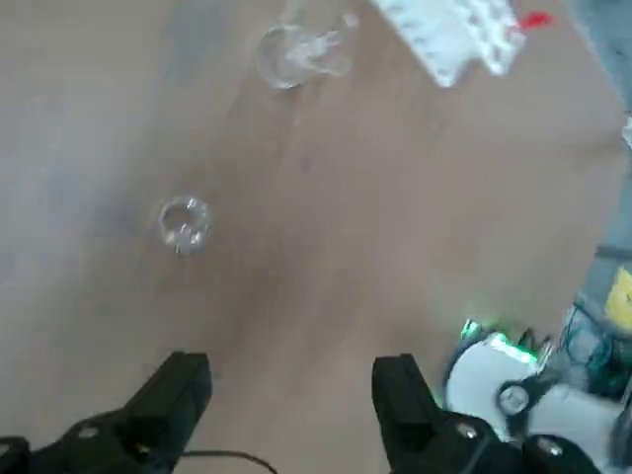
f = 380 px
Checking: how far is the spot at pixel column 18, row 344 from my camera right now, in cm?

36.7

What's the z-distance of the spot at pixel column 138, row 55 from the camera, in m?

0.383

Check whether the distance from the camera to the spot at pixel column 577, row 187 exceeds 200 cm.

No.

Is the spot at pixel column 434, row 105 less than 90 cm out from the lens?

Yes.

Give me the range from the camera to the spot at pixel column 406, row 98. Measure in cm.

54.8

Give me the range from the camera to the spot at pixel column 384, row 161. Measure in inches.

21.4

